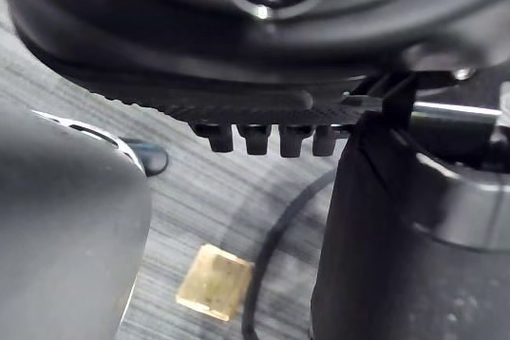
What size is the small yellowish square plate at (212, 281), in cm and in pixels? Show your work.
True span ~ 13.0 cm
Edges: (189, 270), (243, 297)
Span in the image = sqrt((243 - 189)**2 + (297 - 270)**2) = 60 px
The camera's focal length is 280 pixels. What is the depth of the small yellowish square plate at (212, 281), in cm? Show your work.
Distance = focal length * true span / span in the image = 280 * 13.0 / 60 = 60.7 cm
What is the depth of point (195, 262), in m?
0.584
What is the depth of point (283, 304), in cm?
63.1
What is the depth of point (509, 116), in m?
0.844
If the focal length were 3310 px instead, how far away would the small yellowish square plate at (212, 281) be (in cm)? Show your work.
Distance = focal length * true span / span in the image = 3310 * 13.0 / 60 = 717.2 cm
